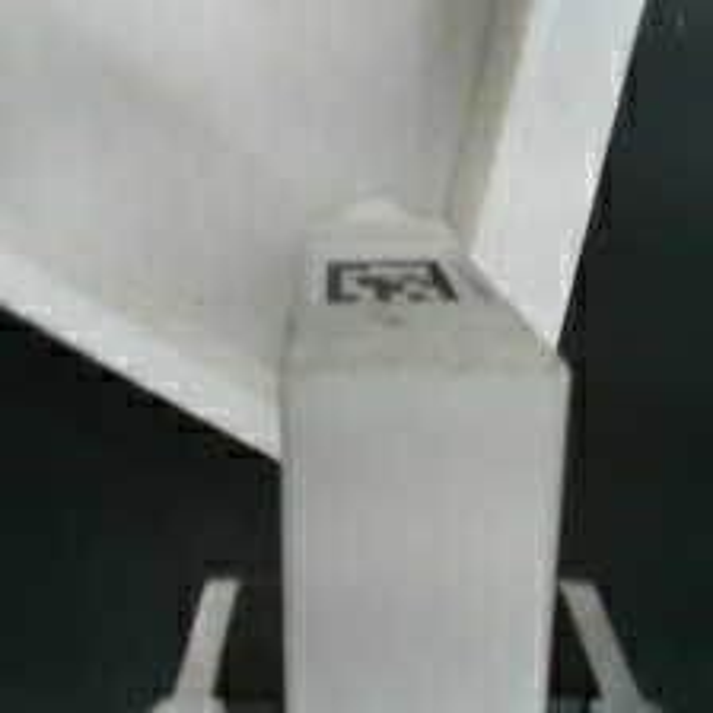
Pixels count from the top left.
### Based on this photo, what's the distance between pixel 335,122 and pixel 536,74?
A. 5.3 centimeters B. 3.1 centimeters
A

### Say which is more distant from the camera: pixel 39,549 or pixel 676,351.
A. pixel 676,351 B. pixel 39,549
A

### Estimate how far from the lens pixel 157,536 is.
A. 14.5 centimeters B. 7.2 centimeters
A

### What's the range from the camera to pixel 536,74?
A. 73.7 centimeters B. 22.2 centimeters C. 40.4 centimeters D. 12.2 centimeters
D

